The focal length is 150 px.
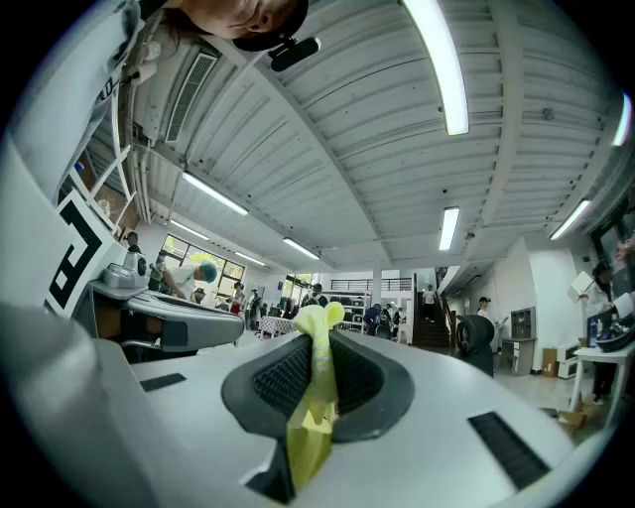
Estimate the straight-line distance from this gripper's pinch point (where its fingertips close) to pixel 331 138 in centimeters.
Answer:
203.0

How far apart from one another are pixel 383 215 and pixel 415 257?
7.322ft

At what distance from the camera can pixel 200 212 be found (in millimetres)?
3319

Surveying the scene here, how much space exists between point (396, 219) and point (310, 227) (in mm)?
1883

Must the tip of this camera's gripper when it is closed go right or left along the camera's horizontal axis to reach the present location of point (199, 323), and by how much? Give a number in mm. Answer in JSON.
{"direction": "left", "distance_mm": 91}

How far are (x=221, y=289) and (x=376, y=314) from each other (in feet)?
19.694

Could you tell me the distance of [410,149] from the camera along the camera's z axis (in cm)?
140.0

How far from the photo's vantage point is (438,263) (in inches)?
140.55

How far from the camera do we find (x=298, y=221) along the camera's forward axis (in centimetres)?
331.2

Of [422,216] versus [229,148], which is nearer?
[229,148]

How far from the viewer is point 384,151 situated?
1.522 metres

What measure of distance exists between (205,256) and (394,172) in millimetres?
6862

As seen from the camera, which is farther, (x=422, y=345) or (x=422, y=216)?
(x=422, y=345)

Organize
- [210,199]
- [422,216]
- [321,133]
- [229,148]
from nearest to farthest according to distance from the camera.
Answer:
1. [321,133]
2. [229,148]
3. [422,216]
4. [210,199]

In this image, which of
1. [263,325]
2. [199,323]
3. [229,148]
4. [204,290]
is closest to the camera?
[199,323]

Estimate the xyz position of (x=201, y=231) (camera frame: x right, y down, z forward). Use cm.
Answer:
(-385.8, -83.8, 412.3)

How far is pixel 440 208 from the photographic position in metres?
2.120

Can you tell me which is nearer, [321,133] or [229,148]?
[321,133]

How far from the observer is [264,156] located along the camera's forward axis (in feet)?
5.996

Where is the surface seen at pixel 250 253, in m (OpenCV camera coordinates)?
(-2.619, -0.140, 5.356)

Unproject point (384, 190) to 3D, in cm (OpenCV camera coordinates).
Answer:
(100.1, -104.2, 209.7)

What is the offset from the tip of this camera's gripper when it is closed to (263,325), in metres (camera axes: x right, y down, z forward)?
(-1.781, 2.130, 4.235)

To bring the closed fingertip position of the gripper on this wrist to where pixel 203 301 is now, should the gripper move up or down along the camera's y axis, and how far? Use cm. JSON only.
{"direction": "down", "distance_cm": 167.8}

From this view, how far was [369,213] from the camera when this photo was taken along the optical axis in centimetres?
267.5

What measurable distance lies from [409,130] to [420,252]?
327.3 cm

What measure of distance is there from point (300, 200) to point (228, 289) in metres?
5.241

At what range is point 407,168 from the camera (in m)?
1.652
